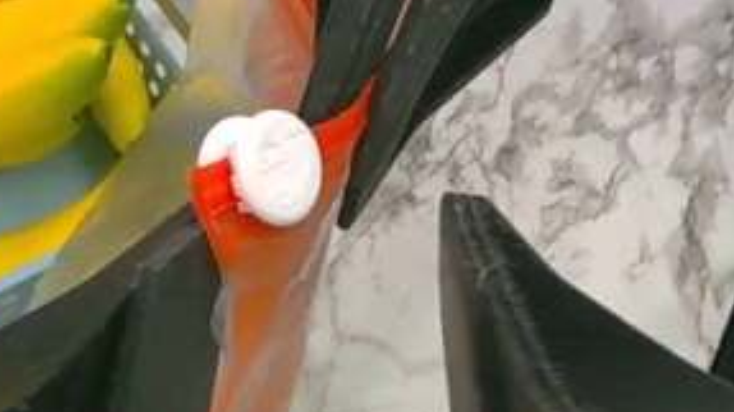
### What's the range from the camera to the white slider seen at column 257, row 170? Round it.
14 centimeters.

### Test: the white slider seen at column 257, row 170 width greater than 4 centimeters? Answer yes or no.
no

